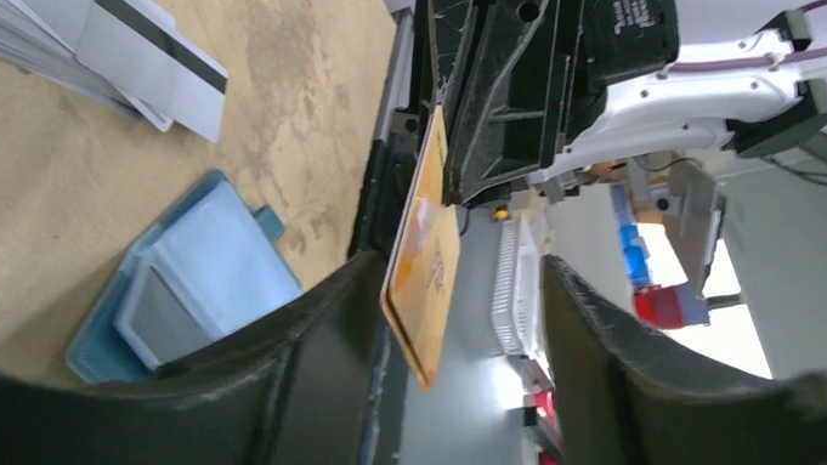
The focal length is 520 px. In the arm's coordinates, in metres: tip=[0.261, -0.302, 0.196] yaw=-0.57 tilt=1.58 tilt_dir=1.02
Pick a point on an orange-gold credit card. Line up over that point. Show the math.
Orange-gold credit card: at (423, 245)
Spot straight below the gripper: (434, 269)
Offset right in the picture ≈ -0.016 m
Offset up in the picture ≈ -0.004 m
Picture right, in the arm's axes = (cos(yaw), sin(yaw)) = (cos(-0.57), sin(-0.57)) = (0.842, -0.540)
Picture up, in the arm's axes = (-sin(yaw), cos(yaw)) = (0.540, 0.842)
Move = offset right · picture right + offset up · picture up = -0.016 · (0.842, -0.540) + (-0.004) · (0.540, 0.842) = (-0.016, 0.005) m
New position = tip + move = (0.261, -0.302) + (-0.016, 0.005) = (0.245, -0.297) m
Distance to move = √((-0.016)² + 0.005²) = 0.017 m
Already lined up (within 0.02 m)? 0.017 < 0.02, so yes
